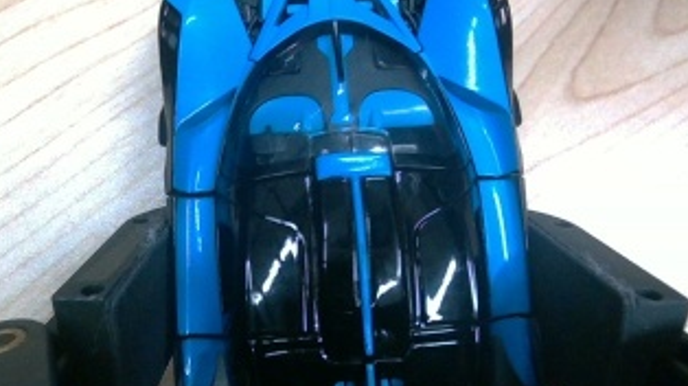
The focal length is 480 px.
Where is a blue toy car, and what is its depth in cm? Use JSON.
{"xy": [340, 115], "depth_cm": 7.5}
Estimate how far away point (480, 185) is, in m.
0.075
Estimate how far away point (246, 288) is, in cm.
7.1
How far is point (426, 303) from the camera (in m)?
0.069
